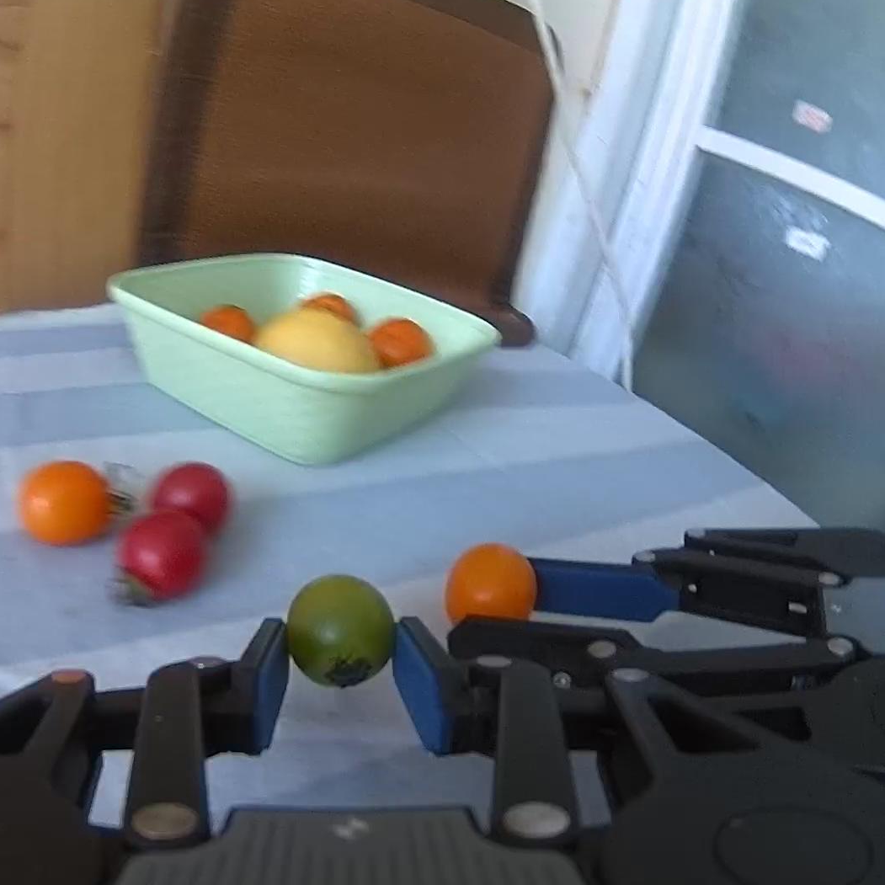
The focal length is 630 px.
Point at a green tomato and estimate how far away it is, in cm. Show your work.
Pixel: (341, 624)
Endpoints: (340, 575), (340, 686)
Apparent size = 686 - 575 = 111 px
True size ~ 2.7 cm
Depth = focal length * true size / apparent size = 630 * 2.7 / 111 = 15.3 cm
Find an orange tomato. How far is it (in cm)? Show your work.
Pixel: (491, 578)
Endpoints: (447, 585), (536, 578)
Apparent size = sqrt((536 - 447)**2 + (585 - 578)**2) = 89 px
True size ~ 2.7 cm
Depth = focal length * true size / apparent size = 630 * 2.7 / 89 = 19.1 cm
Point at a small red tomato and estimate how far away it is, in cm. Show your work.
Pixel: (191, 487)
Endpoints: (158, 479), (229, 508)
Apparent size = sqrt((229 - 158)**2 + (508 - 479)**2) = 77 px
True size ~ 2.7 cm
Depth = focal length * true size / apparent size = 630 * 2.7 / 77 = 22.1 cm
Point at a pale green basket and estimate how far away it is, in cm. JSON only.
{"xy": [308, 415], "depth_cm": 26.2}
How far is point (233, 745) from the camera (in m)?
0.100
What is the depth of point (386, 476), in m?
0.292
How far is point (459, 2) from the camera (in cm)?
38.0
